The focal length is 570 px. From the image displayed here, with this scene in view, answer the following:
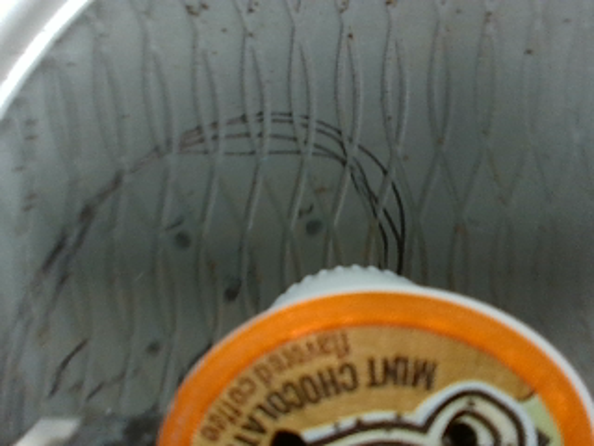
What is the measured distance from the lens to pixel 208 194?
0.13 meters

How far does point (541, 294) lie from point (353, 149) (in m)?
0.06

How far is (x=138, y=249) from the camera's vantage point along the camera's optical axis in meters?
0.13

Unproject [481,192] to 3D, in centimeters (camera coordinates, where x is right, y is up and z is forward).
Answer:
(3.9, 0.7, 12.8)

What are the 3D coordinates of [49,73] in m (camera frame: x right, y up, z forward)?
(-0.053, 0.031, 0.118)

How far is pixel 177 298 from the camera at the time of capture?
0.13 m

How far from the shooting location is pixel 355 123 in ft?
0.40

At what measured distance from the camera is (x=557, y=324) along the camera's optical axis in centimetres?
13.8

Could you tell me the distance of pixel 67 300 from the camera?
134mm

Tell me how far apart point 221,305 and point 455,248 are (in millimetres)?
57

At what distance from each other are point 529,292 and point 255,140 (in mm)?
74

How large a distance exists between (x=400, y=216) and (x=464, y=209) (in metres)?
0.01

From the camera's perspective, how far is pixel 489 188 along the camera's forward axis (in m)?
0.13

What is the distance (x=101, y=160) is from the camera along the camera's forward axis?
0.12 meters

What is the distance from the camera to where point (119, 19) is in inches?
4.55

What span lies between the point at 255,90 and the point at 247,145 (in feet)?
0.04

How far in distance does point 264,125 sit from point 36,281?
2.53 inches

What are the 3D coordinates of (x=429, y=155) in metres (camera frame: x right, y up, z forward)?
(0.027, 0.015, 0.126)
